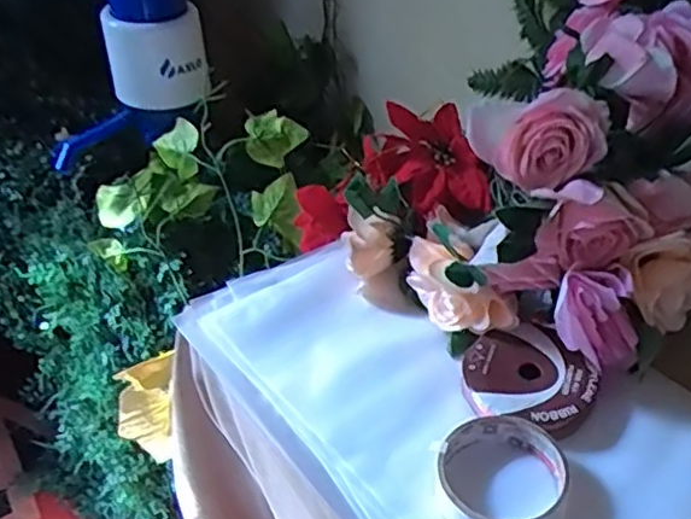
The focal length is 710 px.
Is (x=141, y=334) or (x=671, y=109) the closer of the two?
(x=671, y=109)

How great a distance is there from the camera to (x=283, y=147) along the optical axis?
790mm

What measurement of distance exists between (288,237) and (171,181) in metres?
0.152

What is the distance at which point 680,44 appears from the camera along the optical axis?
1.776ft

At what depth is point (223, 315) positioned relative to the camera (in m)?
0.563

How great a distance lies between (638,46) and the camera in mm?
511

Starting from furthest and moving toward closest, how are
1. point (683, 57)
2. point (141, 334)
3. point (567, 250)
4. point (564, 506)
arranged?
point (141, 334) → point (683, 57) → point (567, 250) → point (564, 506)

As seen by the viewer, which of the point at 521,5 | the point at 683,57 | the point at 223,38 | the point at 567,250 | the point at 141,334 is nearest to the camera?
the point at 567,250

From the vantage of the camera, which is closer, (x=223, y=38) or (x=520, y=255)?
(x=520, y=255)

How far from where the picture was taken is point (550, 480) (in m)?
0.442

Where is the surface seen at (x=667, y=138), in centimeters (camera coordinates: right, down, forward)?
(25.0, -9.3, 54.7)

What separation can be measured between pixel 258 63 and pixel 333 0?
19.1 centimetres

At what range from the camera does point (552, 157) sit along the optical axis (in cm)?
48.0

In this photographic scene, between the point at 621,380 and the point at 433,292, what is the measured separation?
0.153m

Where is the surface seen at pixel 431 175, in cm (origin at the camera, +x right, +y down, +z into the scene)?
(7.4, -6.9, 60.6)

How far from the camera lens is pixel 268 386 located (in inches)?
20.20

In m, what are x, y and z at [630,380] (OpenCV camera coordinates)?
(0.207, 0.088, 0.493)

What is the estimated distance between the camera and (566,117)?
47.1cm

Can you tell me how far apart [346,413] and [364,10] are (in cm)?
93.9

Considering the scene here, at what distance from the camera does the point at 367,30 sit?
1307 millimetres

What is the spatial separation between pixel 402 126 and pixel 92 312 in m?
0.544

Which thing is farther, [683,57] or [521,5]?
[521,5]

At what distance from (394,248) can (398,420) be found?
0.160m
